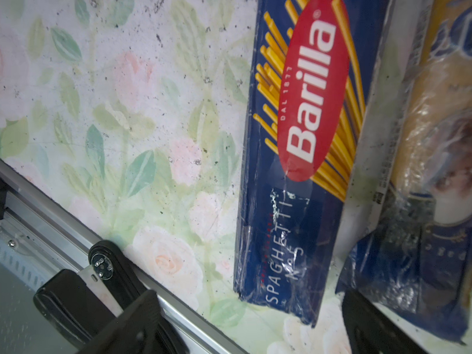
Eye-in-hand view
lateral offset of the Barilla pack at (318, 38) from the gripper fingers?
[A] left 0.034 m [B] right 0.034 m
B
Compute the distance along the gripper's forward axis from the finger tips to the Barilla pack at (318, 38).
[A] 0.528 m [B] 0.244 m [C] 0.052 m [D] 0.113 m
C
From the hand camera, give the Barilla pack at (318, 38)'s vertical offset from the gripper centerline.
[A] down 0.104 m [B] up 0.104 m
B
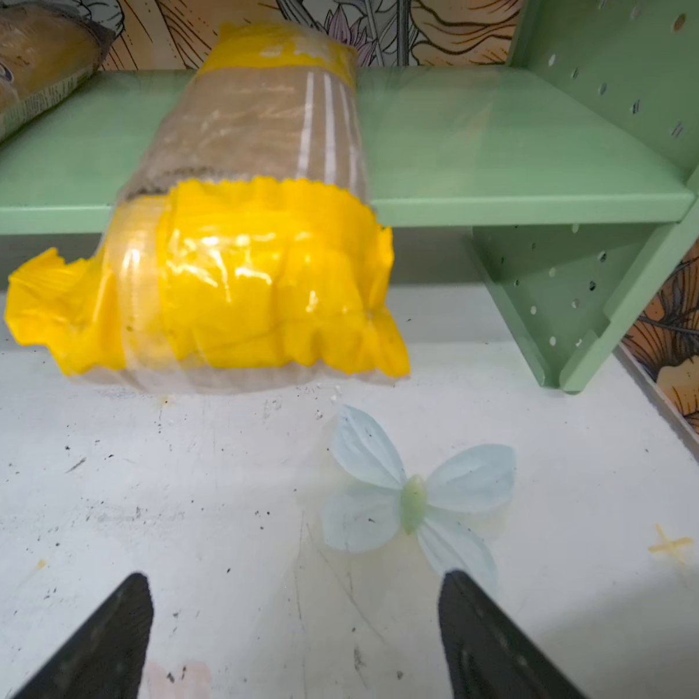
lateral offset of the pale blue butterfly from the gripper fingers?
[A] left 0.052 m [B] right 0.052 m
B
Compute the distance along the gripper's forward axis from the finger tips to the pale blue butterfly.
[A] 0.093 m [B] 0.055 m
A
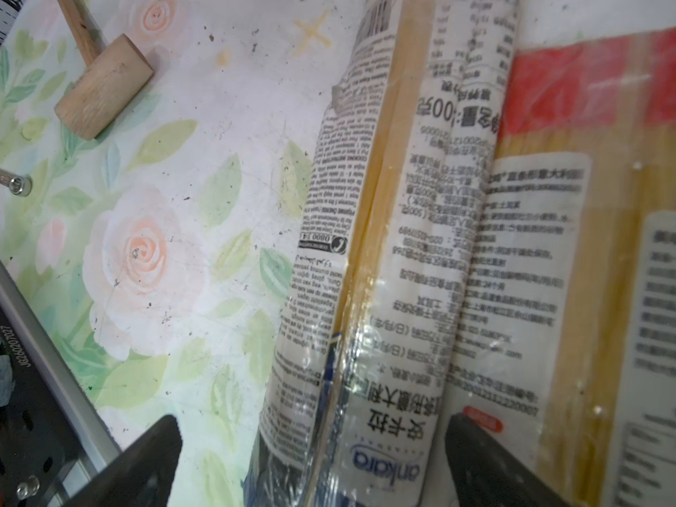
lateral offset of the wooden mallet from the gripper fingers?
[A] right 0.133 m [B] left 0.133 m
B
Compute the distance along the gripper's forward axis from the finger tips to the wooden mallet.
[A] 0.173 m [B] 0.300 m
A
